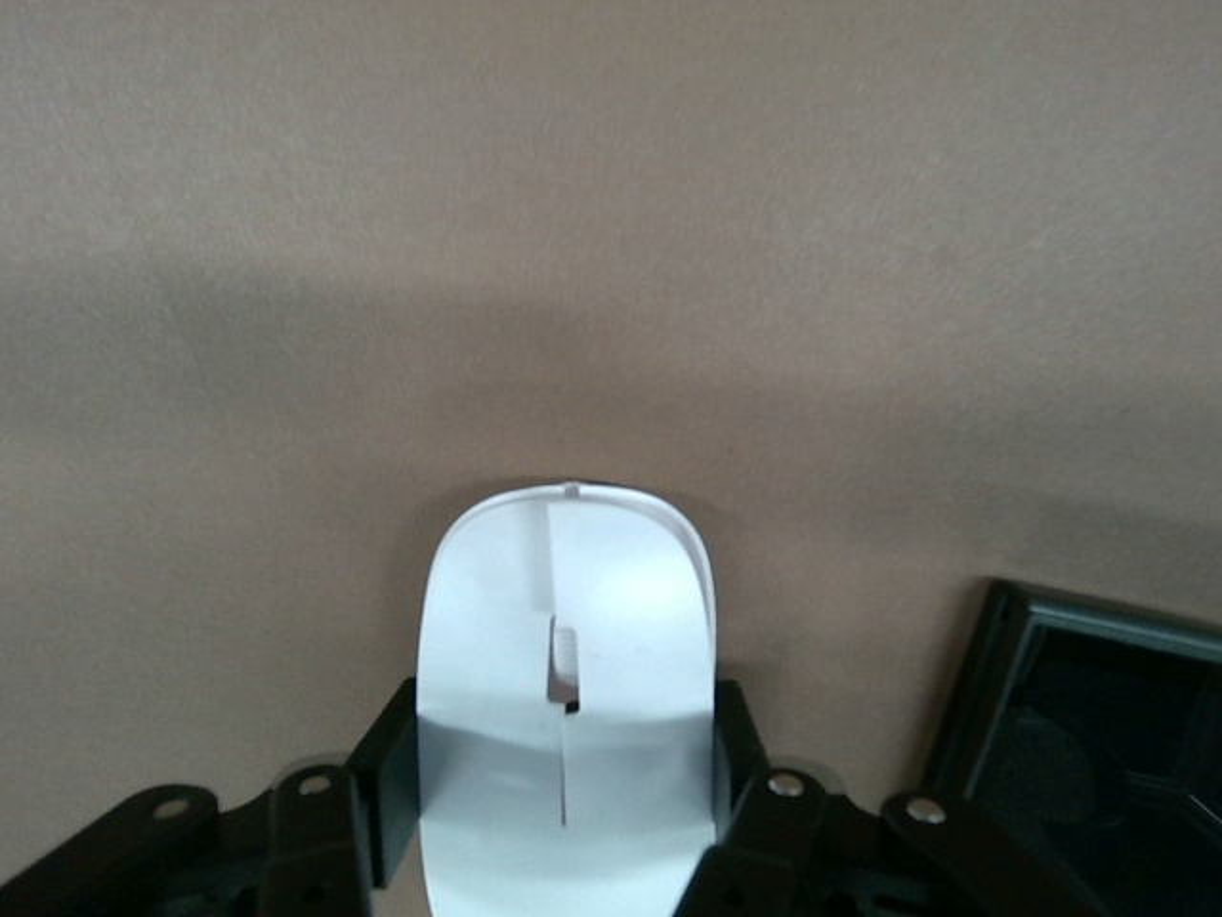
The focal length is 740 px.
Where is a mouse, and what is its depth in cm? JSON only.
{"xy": [566, 698], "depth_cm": 12.9}
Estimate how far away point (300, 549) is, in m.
0.149
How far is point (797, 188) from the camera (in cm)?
13.6
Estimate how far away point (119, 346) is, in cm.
14.2
